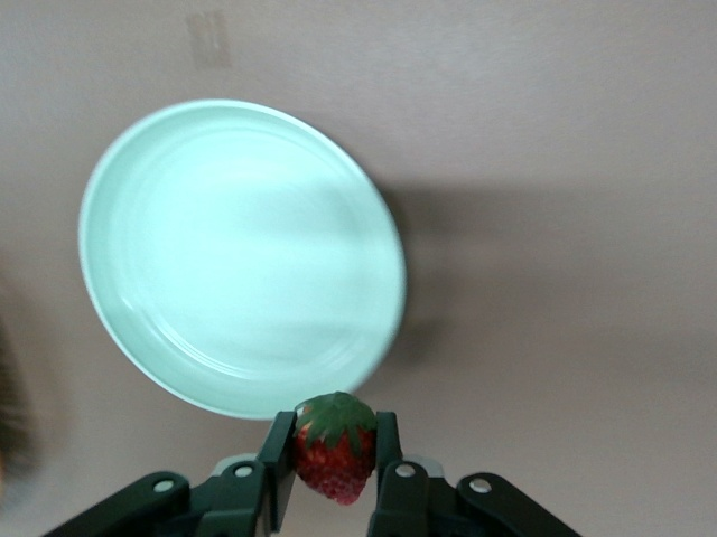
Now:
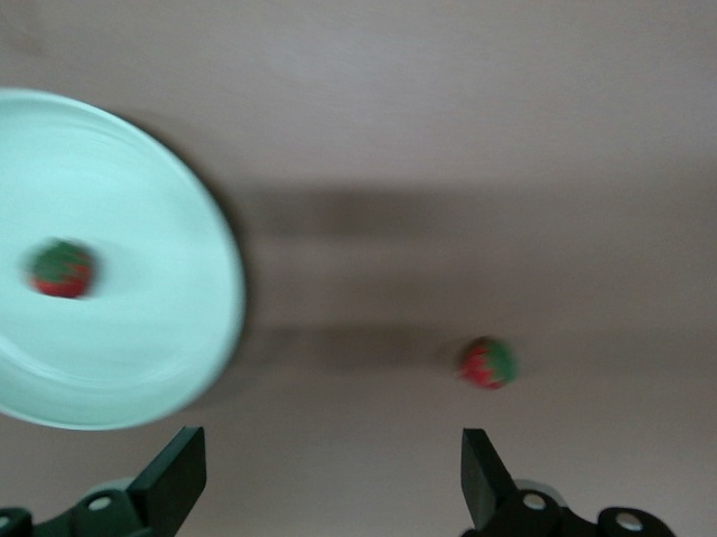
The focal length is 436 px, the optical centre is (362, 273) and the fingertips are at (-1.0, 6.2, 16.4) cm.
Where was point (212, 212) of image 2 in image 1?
[380, 211]
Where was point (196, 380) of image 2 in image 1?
[355, 373]
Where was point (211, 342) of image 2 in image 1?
[373, 337]
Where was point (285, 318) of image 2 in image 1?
[433, 315]
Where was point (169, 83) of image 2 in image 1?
[344, 86]
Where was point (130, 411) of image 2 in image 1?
[280, 402]
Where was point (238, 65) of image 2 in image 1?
[409, 65]
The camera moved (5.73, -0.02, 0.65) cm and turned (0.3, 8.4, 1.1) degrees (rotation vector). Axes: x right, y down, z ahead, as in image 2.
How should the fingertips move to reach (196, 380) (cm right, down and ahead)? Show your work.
Match in image 1: (355, 373)
Lens distortion: small
With the camera's turn undone = (355, 373) rotated by (-0.3, -8.4, -1.1) degrees = (292, 377)
Shift in x = 292 - 196 = 96 px
Pixels from centre = 292 - 362 = -70 px
Depth = (focal length · move right - pixels from centre · move ahead) / shift = (436 · 5.73 - (-70) · 0.65) / 96 = (2498.28 - (-45.5)) / 96 = 2543.78 / 96 = 26.5 cm
Right of the camera = (x - centre x) · depth / focal length = (196 - 362) · 26.5 / 436 = -10.1 cm
Down from the camera = (y - centre y) · depth / focal length = (380 - 273) · 26.5 / 436 = 6.5 cm
Offset = (right, down, depth) - fingertips = (-10.1, 6.5, 26.5) - (-1.0, 6.2, 16.4) = (-9.1, 0.3, 10.1) cm
Between the fingers? no
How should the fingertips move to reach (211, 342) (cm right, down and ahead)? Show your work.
Match in image 1: (373, 337)
Lens distortion: small
With the camera's turn undone = (373, 337) rotated by (-0.3, -8.4, -1.1) degrees = (310, 340)
Shift in x = 310 - 211 = 99 px
Pixels from centre = 310 - 362 = -52 px
Depth = (focal length · move right - pixels from centre · move ahead) / shift = (436 · 5.73 - (-52) · 0.65) / 99 = (2498.28 - (-33.8)) / 99 = 2532.08 / 99 = 25.6 cm
Right of the camera = (x - centre x) · depth / focal length = (211 - 362) · 25.6 / 436 = -8.9 cm
Down from the camera = (y - centre y) · depth / focal length = (342 - 273) · 25.6 / 436 = 4.1 cm
Offset = (right, down, depth) - fingertips = (-8.9, 4.1, 25.6) - (-1.0, 6.2, 16.4) = (-7.9, -2.1, 9.2) cm
Between the fingers? no
